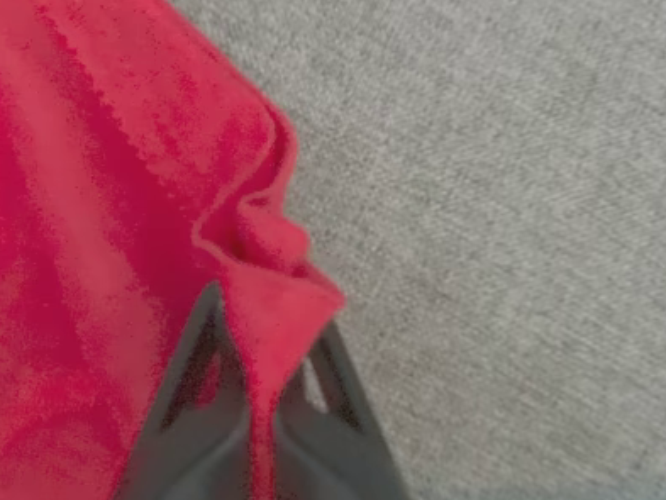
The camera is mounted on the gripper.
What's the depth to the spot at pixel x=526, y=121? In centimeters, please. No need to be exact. approximately 14 centimeters
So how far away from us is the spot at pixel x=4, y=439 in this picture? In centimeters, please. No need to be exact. approximately 11 centimeters
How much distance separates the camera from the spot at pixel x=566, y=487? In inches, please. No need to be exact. approximately 6 inches
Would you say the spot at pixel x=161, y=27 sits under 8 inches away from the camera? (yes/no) yes
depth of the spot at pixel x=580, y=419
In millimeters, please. approximately 142 millimeters
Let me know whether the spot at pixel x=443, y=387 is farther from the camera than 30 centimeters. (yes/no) no
